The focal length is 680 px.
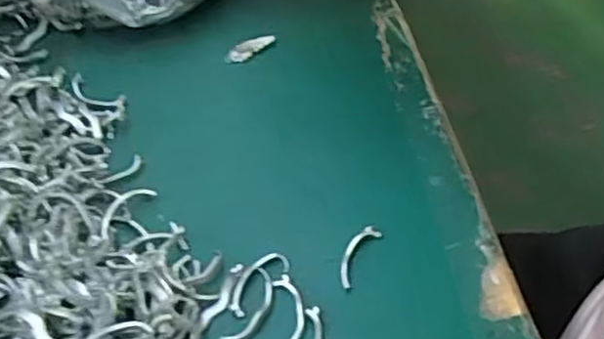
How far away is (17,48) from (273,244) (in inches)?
8.00

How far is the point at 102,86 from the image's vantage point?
0.381 meters

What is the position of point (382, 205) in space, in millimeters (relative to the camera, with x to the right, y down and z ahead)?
(39, 17, 322)

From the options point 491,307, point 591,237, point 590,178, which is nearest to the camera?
point 491,307

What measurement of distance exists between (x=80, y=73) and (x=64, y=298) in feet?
0.487

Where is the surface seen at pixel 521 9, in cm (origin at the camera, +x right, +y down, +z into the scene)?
(43.2, -31.6, 129.5)

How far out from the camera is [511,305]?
0.954ft

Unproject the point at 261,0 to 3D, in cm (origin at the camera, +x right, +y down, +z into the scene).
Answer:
(-2.4, -10.1, 40.7)

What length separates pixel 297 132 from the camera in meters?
0.354

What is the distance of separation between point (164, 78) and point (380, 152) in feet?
0.423

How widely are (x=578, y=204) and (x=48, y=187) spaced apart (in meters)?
0.987

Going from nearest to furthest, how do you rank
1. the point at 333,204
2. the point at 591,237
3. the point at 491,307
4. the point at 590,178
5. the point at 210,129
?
the point at 491,307 < the point at 333,204 < the point at 210,129 < the point at 591,237 < the point at 590,178

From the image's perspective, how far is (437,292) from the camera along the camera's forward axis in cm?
29.6

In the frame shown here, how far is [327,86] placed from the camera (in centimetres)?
37.0

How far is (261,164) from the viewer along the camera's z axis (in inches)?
13.60

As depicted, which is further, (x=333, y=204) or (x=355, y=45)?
(x=355, y=45)

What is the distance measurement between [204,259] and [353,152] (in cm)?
9.1

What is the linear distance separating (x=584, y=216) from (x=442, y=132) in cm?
87.6

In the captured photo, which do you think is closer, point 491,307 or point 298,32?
point 491,307

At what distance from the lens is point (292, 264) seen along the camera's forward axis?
1.011ft

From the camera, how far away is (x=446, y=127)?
346 mm

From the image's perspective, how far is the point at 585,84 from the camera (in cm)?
122.2

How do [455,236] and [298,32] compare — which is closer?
[455,236]
